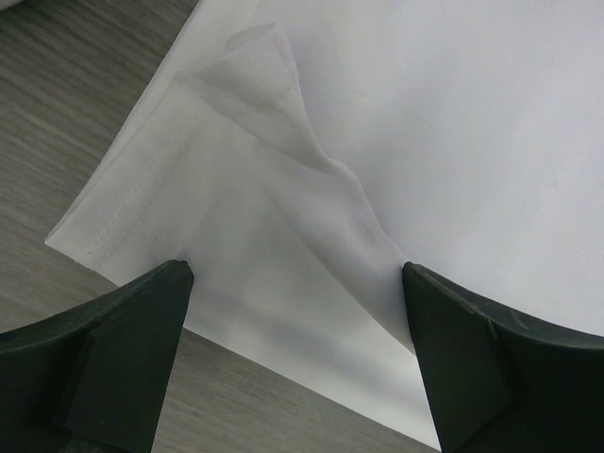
[request] what depth is pixel (444, 186) at
Measure in centimeters.
[reply] Approx. 16.8 centimetres
[request] How far away from the viewer does pixel (51, 73) sit in centimeters?
[reply] Approx. 13.6 centimetres
[request] Depth-wise, pixel (565, 83) or pixel (185, 70): which comes first?
[reply] Pixel (185, 70)
[request] How far away does pixel (486, 33) sit from the point where this was shot in centimeters?
[reply] Approx. 16.2 centimetres
[request] Guess how far pixel (228, 381) is from the lens. Measure in centimeters.
[reply] Approx. 16.3 centimetres
[request] is the camera less than 30 centimetres away from pixel (276, 308)
[reply] Yes
